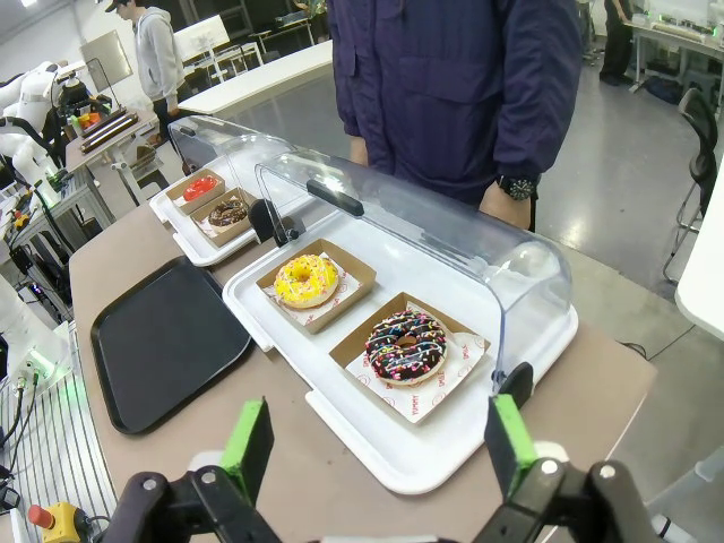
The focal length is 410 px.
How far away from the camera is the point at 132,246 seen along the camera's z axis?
0.895 meters

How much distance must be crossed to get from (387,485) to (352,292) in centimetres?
26.3

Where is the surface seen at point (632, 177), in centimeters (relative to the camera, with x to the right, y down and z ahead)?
(146.0, -56.6, 178.3)

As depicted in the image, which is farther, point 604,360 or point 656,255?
point 656,255

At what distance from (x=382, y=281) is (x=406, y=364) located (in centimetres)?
17.1

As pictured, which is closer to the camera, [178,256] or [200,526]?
[200,526]

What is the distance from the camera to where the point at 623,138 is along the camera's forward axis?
6.745ft

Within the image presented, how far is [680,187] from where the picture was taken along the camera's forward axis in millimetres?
1602

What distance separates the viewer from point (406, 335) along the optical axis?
46.6cm

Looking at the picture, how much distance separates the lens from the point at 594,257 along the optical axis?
1516 millimetres

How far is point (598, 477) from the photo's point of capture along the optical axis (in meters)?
0.079

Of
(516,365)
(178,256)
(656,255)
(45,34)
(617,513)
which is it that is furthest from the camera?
(45,34)

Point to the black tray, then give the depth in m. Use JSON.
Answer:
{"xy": [165, 341], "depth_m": 0.621}

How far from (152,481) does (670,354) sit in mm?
1469

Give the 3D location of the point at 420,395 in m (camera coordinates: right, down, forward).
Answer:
(0.068, 0.117, 0.423)

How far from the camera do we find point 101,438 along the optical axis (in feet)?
1.728

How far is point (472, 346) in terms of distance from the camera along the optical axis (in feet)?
1.475

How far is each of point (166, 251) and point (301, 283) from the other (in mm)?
402
